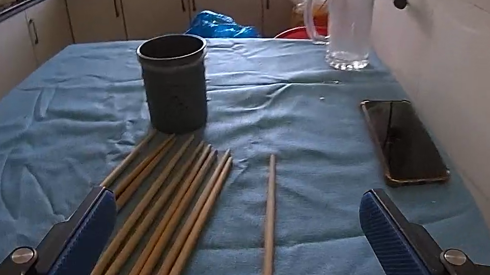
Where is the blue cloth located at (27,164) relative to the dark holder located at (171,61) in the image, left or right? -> Left
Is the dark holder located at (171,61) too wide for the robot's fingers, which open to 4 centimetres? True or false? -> True
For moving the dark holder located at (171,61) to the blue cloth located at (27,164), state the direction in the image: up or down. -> Down
